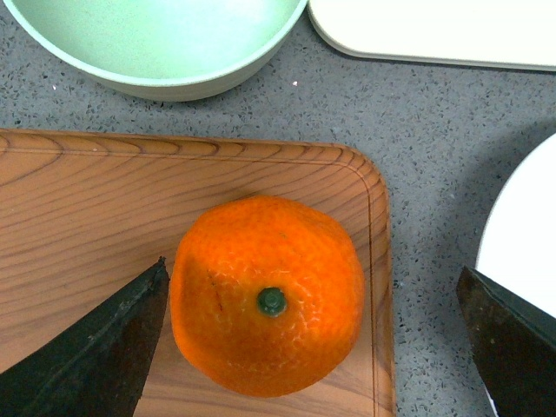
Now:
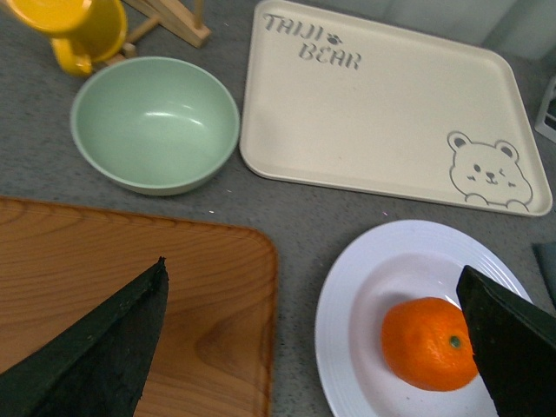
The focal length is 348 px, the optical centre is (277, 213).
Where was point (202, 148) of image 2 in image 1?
[244, 11]
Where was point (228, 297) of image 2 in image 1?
hidden
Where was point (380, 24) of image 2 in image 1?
out of view
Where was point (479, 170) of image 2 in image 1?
out of view
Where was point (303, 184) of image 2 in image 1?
[413, 63]
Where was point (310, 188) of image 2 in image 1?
[425, 68]
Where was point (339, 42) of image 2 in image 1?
out of view
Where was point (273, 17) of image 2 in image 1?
out of view
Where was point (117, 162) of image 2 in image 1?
[103, 48]
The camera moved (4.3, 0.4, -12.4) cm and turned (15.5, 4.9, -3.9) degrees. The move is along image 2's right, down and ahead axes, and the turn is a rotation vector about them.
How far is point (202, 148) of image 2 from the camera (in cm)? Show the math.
Same point in image 1: (244, 11)
Lens distortion: small
Corrected for the turn = (244, 11) rotated by (-15.5, -4.9, 3.9) degrees = (228, 118)
Disparity in y = 118 - 148 = -30 px
Pixels from centre = 118 - 213 = -95 px
Depth = (focal length * move down - pixels from centre * move ahead) / disparity = (348 * 0.4 - (-95) * (-12.4)) / (-30) = (139.2 - 1178) / (-30) = -1038.8 / (-30) = 34.6 cm
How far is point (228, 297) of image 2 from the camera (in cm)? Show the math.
Same point in image 1: hidden, so can't triangulate
Estimated depth ≈ 28.8 cm
